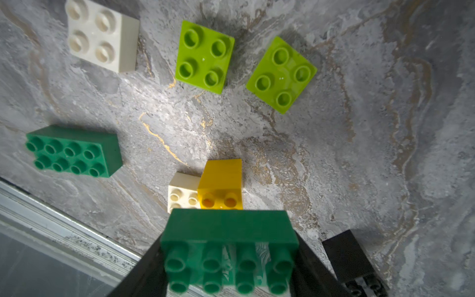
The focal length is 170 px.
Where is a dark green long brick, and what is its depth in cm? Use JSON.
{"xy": [80, 152], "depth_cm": 13.8}
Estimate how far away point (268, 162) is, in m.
0.151
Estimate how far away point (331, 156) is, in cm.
14.4
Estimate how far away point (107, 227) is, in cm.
20.3
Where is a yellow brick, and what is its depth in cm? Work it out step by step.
Location: (220, 185)
Edge pixels: (198, 184), (241, 184)
Span in the image = 241 - 198 = 43 px
Real span ≈ 3.1 cm
Distance from the camera = focal length * real span / span in the image = 170 * 3.1 / 43 = 12.3 cm
